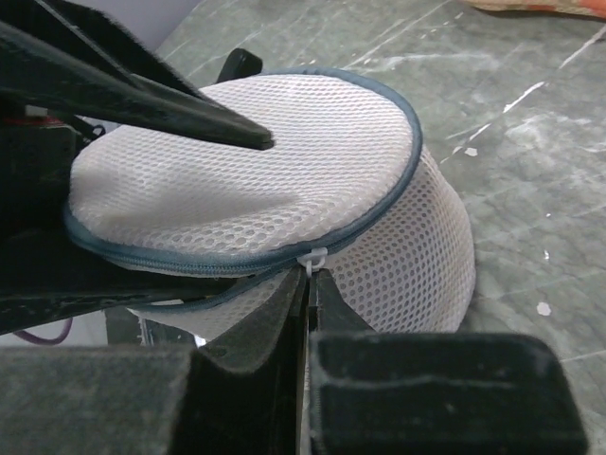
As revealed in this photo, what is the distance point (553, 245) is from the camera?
22.1 cm

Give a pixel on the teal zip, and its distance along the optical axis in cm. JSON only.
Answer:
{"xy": [396, 190], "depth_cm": 15.4}

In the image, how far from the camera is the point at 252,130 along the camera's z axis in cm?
13.0

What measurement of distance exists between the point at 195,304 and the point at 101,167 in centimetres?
6.7

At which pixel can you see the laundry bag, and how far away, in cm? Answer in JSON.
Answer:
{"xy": [297, 190], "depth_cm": 14.9}

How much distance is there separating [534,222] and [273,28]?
0.372 m

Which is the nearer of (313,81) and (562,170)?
(313,81)

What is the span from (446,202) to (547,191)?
0.089 meters

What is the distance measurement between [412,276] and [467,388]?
14.9cm

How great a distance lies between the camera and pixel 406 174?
0.521ft

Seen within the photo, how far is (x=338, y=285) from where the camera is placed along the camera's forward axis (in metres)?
0.155

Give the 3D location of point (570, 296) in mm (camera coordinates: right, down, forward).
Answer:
(141, 36, 207)

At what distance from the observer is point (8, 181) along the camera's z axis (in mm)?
144

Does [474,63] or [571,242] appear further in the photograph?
[474,63]

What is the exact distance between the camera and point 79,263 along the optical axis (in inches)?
5.54

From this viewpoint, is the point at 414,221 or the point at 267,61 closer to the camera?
the point at 414,221

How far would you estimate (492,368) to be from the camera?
0.031 m

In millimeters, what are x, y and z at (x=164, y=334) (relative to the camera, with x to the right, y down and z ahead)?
(-126, 97, 381)

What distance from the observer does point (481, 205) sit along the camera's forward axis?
0.833ft
